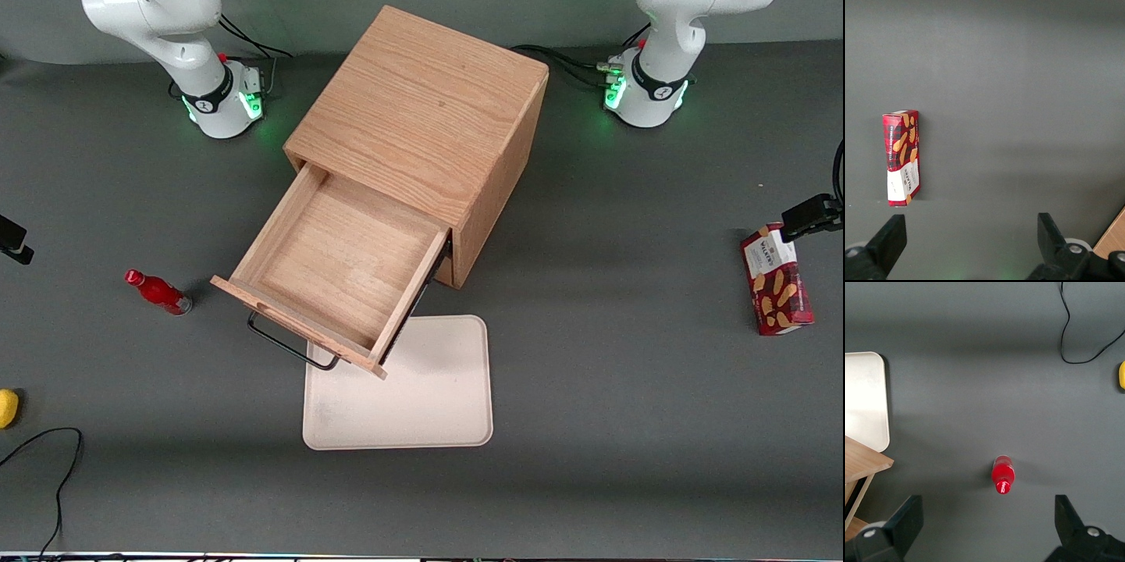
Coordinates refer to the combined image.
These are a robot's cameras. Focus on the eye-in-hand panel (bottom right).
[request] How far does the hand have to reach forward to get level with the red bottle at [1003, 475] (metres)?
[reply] 0.295 metres
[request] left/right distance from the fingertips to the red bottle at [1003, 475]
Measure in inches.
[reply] 0.5 inches to the right
